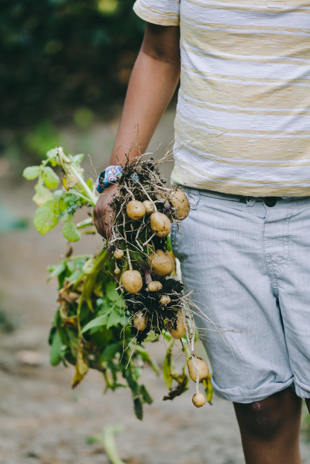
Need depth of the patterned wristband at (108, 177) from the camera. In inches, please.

approximately 49 in

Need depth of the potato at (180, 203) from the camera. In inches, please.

approximately 47 in

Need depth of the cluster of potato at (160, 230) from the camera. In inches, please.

approximately 45 in

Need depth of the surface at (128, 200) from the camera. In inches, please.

approximately 46 in

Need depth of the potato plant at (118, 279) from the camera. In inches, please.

approximately 59 in

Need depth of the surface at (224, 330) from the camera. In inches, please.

approximately 49 in

